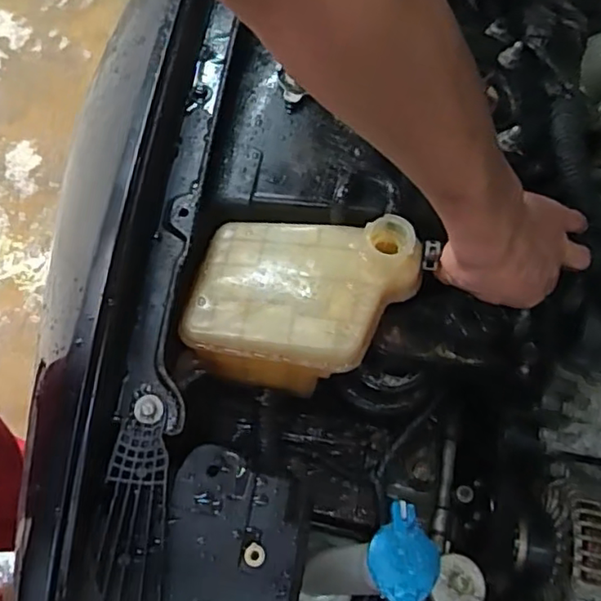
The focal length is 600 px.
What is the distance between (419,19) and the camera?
25.6cm

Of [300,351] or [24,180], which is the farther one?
[24,180]

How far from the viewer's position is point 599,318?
1.769 ft

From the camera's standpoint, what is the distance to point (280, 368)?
1.642ft

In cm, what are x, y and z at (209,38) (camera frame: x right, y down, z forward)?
(-8.3, -23.9, 54.8)

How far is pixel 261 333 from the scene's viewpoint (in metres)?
0.473

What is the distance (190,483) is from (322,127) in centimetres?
32.0

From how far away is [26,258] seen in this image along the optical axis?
1.436 meters

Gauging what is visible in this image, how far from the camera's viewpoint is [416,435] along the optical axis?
2.080 feet

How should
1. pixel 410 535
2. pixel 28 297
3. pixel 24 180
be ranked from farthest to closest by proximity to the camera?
1. pixel 24 180
2. pixel 28 297
3. pixel 410 535

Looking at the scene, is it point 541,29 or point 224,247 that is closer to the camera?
point 224,247

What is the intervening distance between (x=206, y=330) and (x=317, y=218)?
0.136 meters

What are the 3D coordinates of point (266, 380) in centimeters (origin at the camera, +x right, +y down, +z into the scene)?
(-3.0, 7.1, 53.6)

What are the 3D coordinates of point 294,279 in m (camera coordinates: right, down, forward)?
(-0.005, -0.017, 0.487)

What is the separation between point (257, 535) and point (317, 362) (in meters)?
0.134

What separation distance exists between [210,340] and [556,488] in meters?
0.373

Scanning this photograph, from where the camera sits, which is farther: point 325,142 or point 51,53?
point 51,53

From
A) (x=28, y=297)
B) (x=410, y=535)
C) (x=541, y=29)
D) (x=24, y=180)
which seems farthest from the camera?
(x=24, y=180)

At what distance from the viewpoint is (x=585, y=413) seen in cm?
57.6

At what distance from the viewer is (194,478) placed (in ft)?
1.462

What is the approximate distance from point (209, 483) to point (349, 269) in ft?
0.650

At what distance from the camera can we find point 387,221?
481mm

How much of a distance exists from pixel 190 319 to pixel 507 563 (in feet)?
1.568
